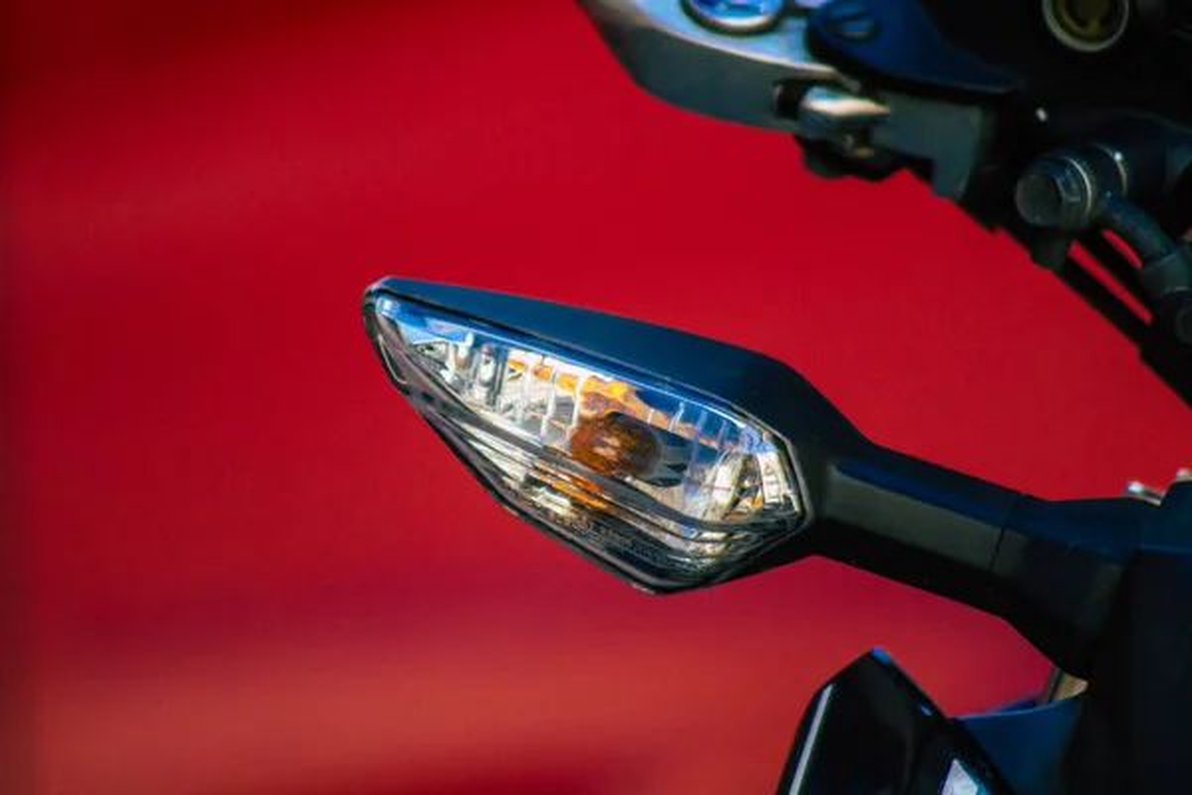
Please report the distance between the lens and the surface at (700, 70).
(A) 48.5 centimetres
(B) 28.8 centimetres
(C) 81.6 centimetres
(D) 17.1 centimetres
(A)

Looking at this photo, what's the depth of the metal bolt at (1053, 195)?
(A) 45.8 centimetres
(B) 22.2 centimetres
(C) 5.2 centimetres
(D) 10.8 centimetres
(A)

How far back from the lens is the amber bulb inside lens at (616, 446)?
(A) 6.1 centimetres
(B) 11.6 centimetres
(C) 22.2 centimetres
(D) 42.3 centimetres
(D)

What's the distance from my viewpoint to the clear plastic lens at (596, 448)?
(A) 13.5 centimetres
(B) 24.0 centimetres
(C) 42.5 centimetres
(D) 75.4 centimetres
(C)

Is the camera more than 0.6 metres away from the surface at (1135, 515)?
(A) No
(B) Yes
(A)

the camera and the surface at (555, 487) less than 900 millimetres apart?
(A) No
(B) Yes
(B)

